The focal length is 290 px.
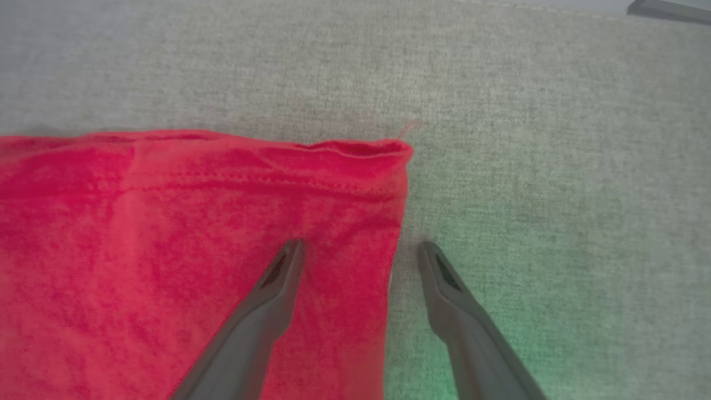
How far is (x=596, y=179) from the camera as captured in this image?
0.390 feet

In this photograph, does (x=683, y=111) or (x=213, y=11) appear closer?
(x=683, y=111)

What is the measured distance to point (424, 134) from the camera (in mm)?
129

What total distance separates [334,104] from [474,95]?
0.202 ft

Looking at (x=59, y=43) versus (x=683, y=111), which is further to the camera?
(x=59, y=43)

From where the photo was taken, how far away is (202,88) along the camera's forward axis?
0.458 feet

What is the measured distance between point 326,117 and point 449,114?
0.05m

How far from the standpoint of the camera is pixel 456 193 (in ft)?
0.40

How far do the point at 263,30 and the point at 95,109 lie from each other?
3.55 inches

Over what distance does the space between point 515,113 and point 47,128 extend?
223mm

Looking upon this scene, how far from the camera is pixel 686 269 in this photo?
103 millimetres

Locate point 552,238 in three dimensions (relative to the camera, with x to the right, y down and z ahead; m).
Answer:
(0.081, 0.016, 0.118)

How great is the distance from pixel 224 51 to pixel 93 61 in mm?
70

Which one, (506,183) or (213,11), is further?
(213,11)

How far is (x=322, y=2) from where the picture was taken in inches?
5.59

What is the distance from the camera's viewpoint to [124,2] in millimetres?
150

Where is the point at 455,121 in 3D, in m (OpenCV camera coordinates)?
(0.043, -0.034, 0.129)

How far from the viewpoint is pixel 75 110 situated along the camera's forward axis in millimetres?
143

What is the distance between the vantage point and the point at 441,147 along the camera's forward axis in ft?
0.42

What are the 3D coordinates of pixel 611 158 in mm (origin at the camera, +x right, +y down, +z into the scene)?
(105, -17, 118)

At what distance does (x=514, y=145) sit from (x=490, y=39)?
1.94 inches
